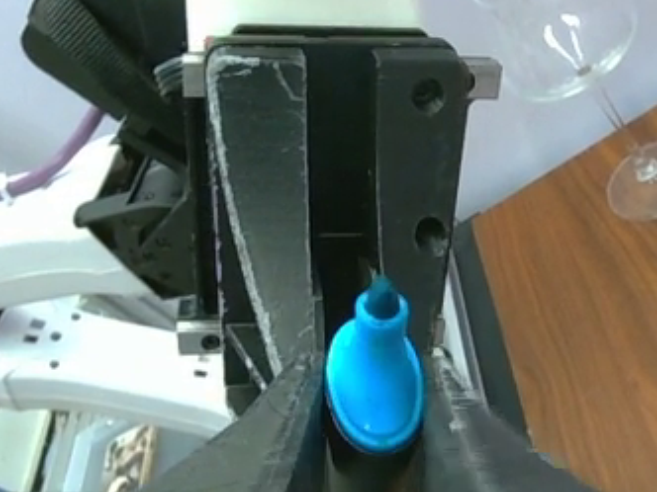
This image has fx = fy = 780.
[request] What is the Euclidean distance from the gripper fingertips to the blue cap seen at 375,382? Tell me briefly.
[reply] 0.026 m away.
